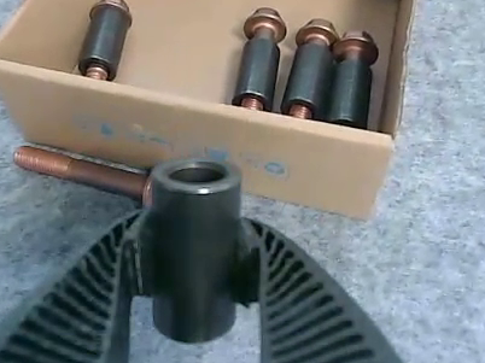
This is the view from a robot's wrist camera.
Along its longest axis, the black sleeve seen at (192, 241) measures 3.7 cm.
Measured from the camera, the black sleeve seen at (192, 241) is 10.2 cm away.
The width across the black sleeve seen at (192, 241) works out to 2.3 cm.
